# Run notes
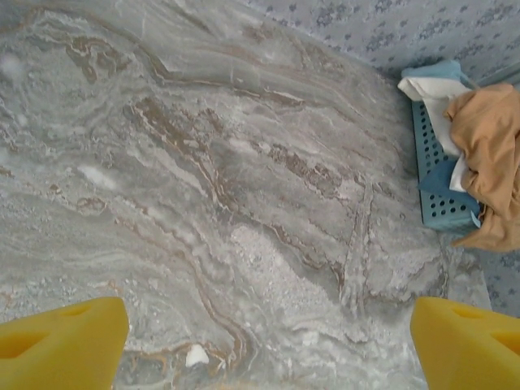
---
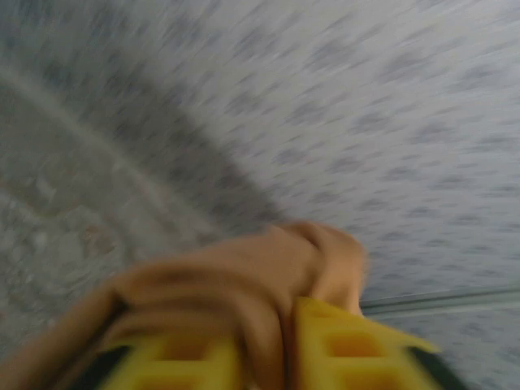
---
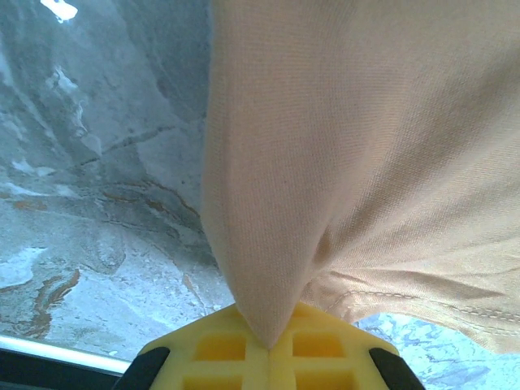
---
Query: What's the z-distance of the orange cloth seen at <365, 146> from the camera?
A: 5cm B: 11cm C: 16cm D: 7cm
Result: D
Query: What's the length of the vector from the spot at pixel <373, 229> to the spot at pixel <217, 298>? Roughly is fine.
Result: 6cm
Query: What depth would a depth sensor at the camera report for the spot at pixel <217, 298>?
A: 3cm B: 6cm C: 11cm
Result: C
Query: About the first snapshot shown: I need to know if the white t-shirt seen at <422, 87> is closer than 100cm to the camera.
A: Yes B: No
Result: A
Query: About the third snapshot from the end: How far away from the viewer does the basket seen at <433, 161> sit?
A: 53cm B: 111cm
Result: A
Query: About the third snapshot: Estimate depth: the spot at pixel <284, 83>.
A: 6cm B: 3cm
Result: A
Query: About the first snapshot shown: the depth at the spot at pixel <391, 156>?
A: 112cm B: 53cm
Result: B
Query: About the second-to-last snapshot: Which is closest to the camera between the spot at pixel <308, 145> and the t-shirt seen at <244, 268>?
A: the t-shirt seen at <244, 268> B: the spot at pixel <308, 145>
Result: A
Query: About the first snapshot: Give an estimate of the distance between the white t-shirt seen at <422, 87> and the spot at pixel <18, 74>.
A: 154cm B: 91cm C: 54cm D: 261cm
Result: C
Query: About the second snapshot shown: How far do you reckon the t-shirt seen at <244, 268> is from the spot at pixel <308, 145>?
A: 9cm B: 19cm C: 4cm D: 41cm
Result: D
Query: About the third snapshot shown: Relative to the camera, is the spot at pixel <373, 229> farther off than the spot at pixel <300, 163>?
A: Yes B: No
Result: A
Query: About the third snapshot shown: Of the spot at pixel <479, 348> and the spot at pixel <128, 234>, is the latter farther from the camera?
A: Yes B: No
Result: B
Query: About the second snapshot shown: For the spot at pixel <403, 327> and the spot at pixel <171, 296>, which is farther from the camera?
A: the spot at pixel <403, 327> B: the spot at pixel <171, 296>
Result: A
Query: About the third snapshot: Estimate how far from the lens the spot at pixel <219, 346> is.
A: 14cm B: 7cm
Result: B
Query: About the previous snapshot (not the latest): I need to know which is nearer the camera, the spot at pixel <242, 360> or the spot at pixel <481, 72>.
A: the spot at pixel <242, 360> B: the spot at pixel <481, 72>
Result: A
